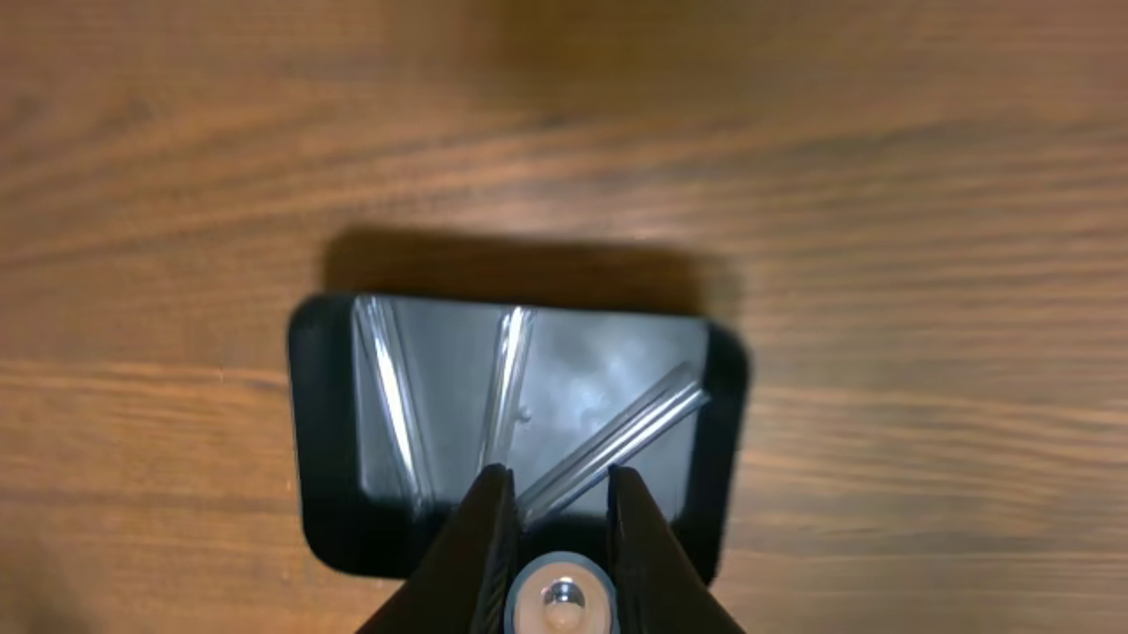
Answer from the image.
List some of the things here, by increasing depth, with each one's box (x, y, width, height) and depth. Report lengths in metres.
1. clear glass tube: [478, 306, 58, 164], 0.270 m
2. clear glass tube: [516, 363, 193, 162], 0.274 m
3. clear glass tube: [358, 298, 76, 216], 0.274 m
4. black tray: [289, 294, 462, 289], 0.289 m

